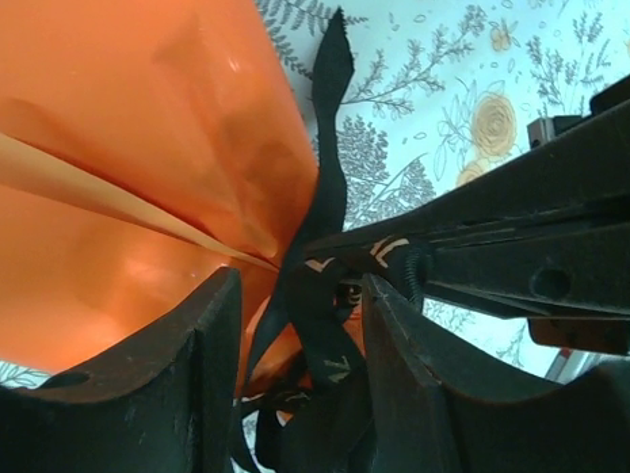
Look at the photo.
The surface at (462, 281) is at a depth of 14.4cm.
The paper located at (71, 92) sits 14.9cm from the camera.
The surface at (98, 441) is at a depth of 4.9cm.
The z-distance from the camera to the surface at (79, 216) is 16.3cm.
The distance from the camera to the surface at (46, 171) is 15.7cm.
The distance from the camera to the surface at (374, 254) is 15.9cm.
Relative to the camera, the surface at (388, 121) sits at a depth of 27.9cm.
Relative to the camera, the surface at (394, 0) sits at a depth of 27.4cm.
